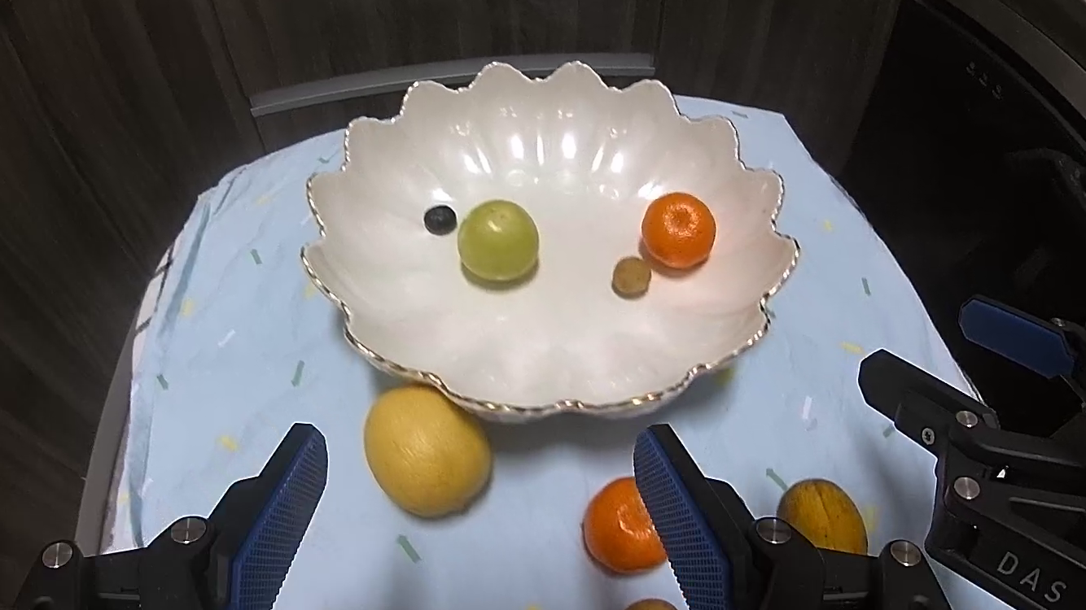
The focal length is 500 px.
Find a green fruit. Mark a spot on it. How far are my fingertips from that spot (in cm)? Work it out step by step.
Where the fingertips would meet: at (480, 431), depth ≈ 13.1 cm
Green fruit: at (497, 241), depth ≈ 27.9 cm
Forward = object depth − fingertip depth = 27.9 − 13.1 = 14.8 cm
Right of the fingertips ≈ 0.9 cm
Down from the fingertips ≈ -6.8 cm
Total distance = √(forward² + right² + down²) = √(14.8² + 0.9² + (-6.8)²) = 16.3 cm
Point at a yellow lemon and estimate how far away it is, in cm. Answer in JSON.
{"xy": [426, 450], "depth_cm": 19.9}
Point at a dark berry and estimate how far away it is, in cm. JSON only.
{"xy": [440, 219], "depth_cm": 32.9}
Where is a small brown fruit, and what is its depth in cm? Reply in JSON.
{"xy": [631, 276], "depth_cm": 28.4}
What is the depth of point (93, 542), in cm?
59.5
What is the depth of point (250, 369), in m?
0.280
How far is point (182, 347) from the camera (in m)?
0.288
